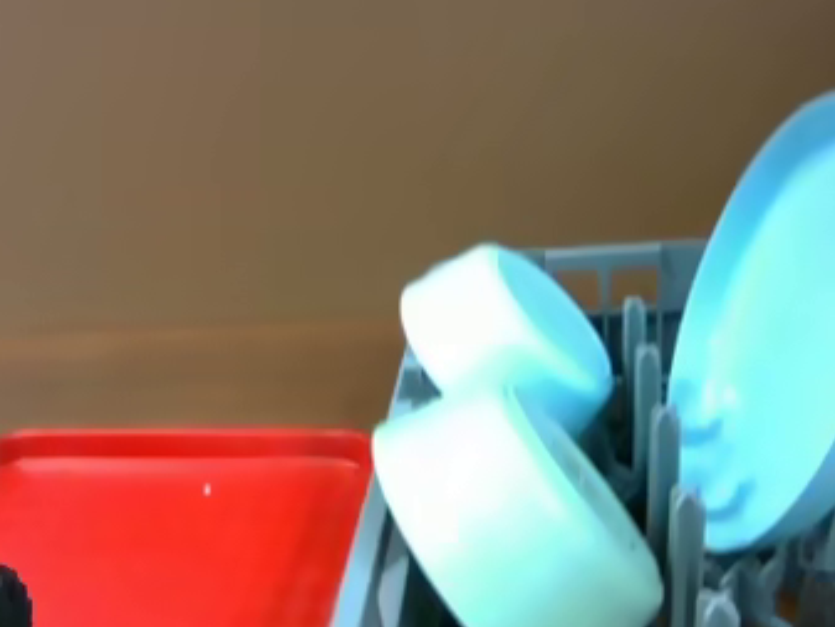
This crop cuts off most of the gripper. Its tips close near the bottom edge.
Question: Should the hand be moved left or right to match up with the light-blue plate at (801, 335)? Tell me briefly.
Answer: Right for the light-blue plate at (801, 335).

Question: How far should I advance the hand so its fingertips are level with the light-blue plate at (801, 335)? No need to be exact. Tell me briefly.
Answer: 0.24 meters in the pointing direction.

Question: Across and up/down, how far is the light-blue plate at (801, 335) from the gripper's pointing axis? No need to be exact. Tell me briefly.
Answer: You'd move 0.17 meters to the right and 0.08 meters down.

